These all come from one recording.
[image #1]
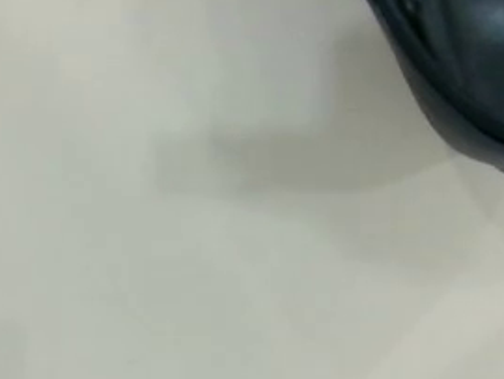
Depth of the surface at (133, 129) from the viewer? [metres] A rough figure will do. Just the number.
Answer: 0.30
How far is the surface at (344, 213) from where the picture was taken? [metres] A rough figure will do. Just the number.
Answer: 0.30
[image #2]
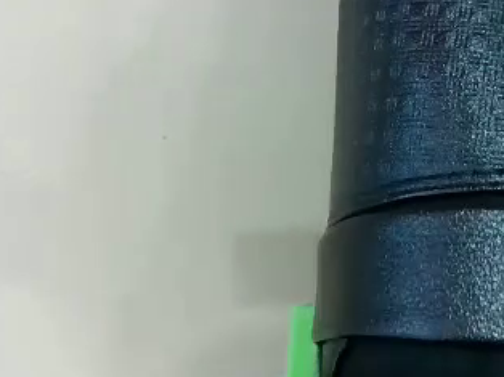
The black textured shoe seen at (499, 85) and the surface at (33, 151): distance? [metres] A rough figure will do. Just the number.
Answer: 0.15
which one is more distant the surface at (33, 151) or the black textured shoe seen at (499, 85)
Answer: surface at (33, 151)
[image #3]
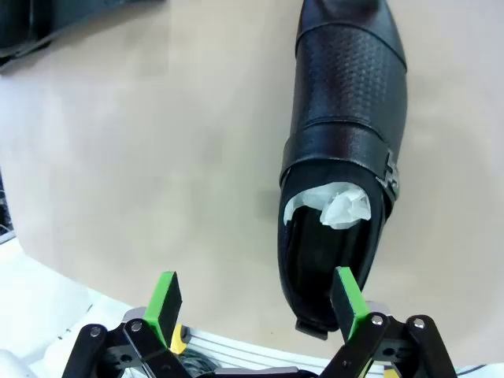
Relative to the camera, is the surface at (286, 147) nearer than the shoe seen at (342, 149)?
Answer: No
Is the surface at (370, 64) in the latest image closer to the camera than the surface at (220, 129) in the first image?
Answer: Yes
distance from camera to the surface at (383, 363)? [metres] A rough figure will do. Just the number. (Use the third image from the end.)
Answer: 0.32
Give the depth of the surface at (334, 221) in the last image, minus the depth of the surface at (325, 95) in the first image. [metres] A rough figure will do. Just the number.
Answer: -0.12
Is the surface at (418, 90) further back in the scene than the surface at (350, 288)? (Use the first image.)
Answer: No
